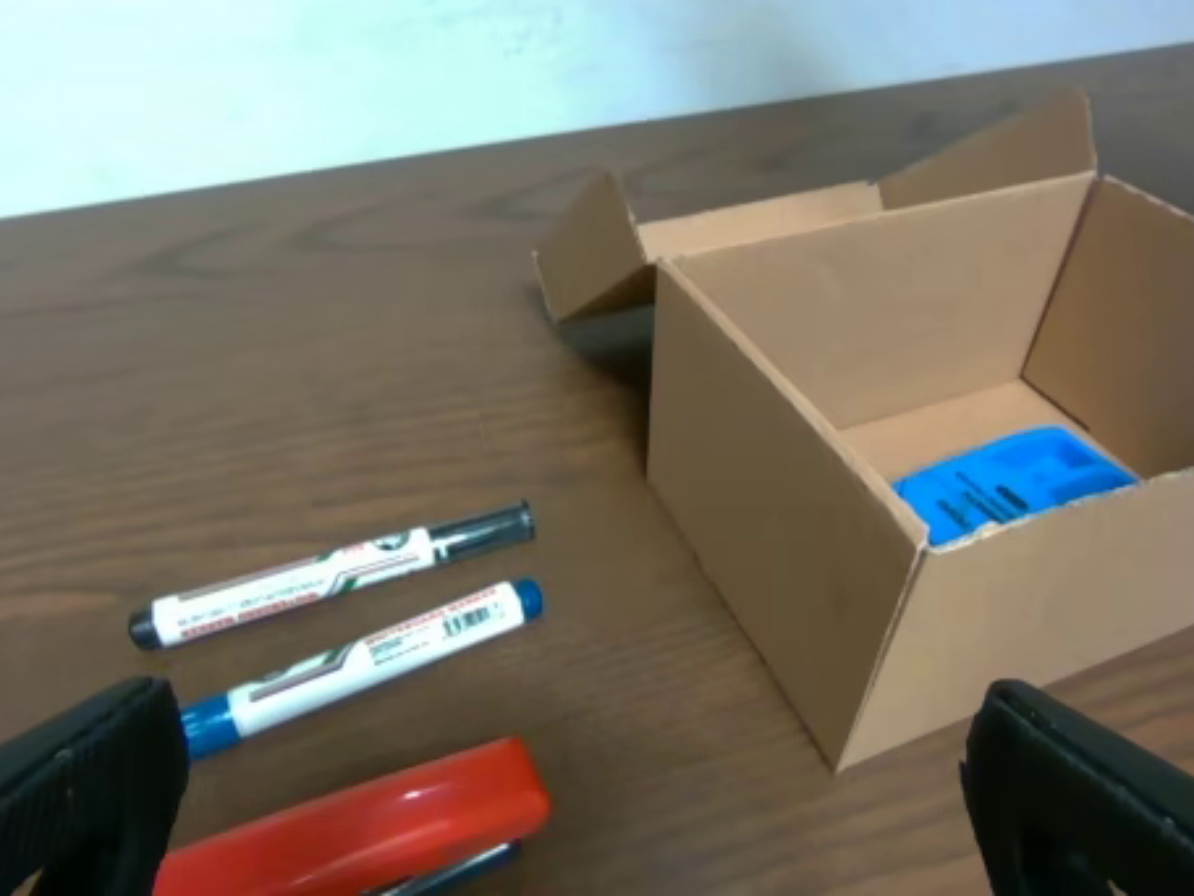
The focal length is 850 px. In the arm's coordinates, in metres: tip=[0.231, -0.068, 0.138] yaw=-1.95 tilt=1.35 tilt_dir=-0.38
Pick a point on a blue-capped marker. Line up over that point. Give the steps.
Blue-capped marker: pixel (449, 630)
Spot straight below the gripper: below the picture
Offset right in the picture ~ -0.040 m
Offset up in the picture ~ 0.119 m
Picture right, in the arm's axes = (cos(yaw), sin(yaw)) = (cos(-1.95), sin(-1.95)) = (-0.370, -0.929)
Picture up, in the arm's axes = (-sin(yaw), cos(yaw)) = (0.929, -0.370)
Move = offset right * picture right + offset up * picture up = -0.040 * (-0.370, -0.929) + 0.119 * (0.929, -0.370) = (0.125, -0.007) m
New position = tip + move = (0.231, -0.068) + (0.125, -0.007) = (0.356, -0.075) m
Length of the move = sqrt(0.125**2 + (-0.007)**2) = 0.125 m
Lined up already (within 0.02 m)? 0.125 >= 0.02, so no
